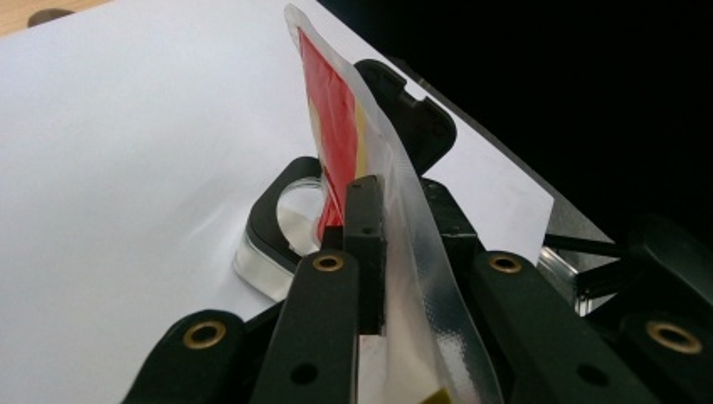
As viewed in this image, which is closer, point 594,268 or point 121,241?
point 121,241

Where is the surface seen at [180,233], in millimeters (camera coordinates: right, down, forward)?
(-131, 23, 271)

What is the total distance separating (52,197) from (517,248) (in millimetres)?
423

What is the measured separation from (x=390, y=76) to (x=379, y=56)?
29.1 cm

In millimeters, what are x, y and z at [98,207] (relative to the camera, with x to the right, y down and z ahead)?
(-182, 4, 255)

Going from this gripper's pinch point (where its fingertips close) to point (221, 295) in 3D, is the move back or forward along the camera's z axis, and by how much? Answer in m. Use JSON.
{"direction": "forward", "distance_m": 0.151}

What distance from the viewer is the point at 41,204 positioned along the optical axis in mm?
242

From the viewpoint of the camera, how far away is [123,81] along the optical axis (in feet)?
1.006

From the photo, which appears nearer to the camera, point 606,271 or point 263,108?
point 263,108

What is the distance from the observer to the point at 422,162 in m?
0.216

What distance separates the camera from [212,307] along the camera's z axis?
0.260 m

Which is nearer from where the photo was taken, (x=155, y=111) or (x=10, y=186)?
(x=10, y=186)

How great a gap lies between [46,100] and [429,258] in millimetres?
328

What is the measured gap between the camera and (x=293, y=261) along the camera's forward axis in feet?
0.692

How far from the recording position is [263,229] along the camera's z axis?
0.695ft

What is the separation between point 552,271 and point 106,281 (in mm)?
1525

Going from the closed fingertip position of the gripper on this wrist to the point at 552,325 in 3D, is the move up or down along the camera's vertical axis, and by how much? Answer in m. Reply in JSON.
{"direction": "down", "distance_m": 0.018}

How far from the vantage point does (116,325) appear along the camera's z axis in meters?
0.229

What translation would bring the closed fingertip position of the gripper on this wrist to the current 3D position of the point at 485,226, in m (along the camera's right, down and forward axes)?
(0.133, 0.025, 0.293)

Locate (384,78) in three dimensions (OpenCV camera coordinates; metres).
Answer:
(0.015, -0.068, 0.200)

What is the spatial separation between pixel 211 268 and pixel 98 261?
7.1 cm

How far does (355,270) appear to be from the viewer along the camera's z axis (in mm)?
74

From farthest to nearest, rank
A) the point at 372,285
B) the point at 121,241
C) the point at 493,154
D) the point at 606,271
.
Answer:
1. the point at 606,271
2. the point at 493,154
3. the point at 121,241
4. the point at 372,285

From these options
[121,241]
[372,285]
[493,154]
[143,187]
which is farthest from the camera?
[493,154]

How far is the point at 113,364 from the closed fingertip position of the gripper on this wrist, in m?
0.214

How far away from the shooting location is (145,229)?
262mm

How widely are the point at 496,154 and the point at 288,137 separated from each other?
0.897 feet
